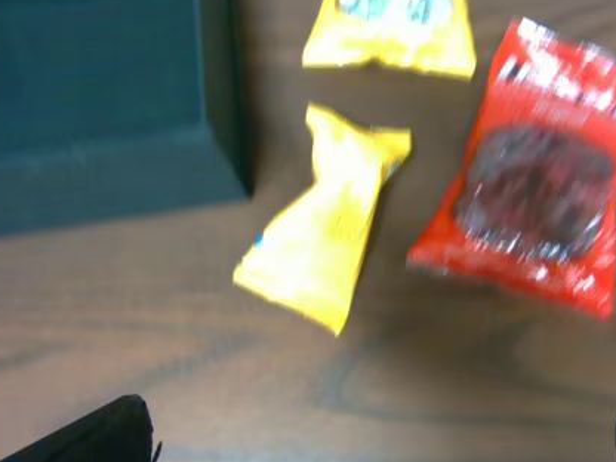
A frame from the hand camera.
Which way, right or left, should you tell someone standing behind the camera and facing the same way to turn so the red berry bag at pixel (x=575, y=116) is straight ahead?
Answer:
Right
If the image were rotated a full 360 degrees, which side would the red berry bag at pixel (x=575, y=116) be on, right or left?
Answer:
Right
